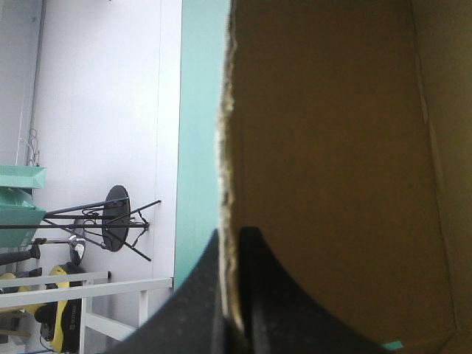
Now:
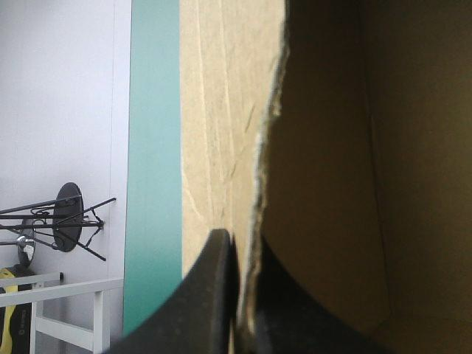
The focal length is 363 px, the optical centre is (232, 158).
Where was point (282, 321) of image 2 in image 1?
on the gripper
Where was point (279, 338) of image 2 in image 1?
on the gripper
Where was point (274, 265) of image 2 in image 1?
on the gripper
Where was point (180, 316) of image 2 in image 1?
on the gripper
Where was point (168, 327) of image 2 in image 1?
on the gripper
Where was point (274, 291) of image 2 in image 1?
on the gripper
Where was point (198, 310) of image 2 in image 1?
on the gripper
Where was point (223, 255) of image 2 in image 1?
on the gripper
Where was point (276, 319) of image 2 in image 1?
on the gripper
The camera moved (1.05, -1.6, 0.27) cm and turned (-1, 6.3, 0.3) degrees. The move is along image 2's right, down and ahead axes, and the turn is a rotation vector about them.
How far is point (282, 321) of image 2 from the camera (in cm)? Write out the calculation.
Same point in image 1: it moves with the camera, so can't triangulate
Estimated depth ≈ 6.7 cm
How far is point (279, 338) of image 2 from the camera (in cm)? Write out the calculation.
Same point in image 1: it moves with the camera, so can't triangulate
Estimated depth ≈ 6.1 cm
